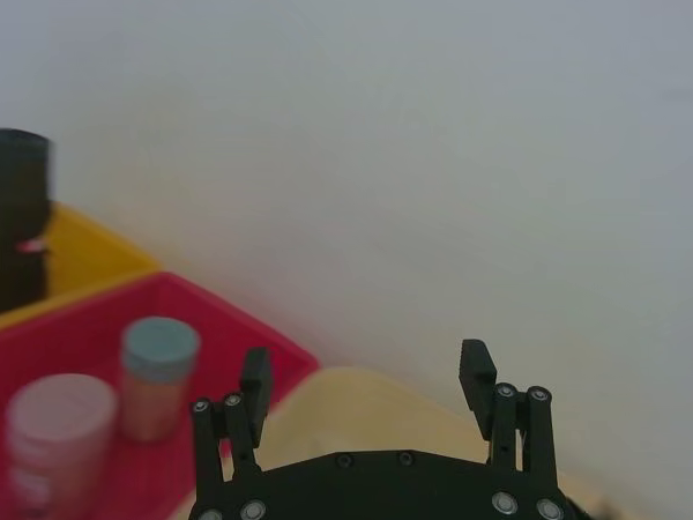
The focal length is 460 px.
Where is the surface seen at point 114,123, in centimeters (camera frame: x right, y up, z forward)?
(-25.0, 14.8, 48.5)

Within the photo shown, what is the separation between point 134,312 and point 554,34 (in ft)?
1.29

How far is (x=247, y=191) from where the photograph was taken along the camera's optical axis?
0.44 meters

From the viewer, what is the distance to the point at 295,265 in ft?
1.44

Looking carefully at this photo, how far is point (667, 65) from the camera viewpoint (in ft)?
0.95

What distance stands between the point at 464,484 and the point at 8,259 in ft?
1.33

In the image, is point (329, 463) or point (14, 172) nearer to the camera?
point (329, 463)

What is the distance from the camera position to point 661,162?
0.994 feet

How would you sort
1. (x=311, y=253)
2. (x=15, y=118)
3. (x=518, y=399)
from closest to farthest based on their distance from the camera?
(x=518, y=399) < (x=311, y=253) < (x=15, y=118)

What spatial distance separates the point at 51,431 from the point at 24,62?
1.572 ft

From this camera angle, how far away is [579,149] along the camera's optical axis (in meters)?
0.32

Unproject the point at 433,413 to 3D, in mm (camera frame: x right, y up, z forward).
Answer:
(69, -122, 364)

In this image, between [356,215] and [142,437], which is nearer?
[142,437]

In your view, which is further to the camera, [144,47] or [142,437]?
[144,47]

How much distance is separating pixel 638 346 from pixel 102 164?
1.800 ft

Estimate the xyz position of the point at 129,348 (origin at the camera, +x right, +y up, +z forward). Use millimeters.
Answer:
(-145, -59, 304)

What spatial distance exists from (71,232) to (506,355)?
0.43 m

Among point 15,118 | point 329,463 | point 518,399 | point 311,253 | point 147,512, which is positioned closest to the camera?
point 329,463

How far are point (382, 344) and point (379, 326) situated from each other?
0.060 feet

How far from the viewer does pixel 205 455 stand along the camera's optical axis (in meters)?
0.13

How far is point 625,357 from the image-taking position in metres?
0.34

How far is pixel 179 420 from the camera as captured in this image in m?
0.35

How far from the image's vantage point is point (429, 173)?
0.37 meters
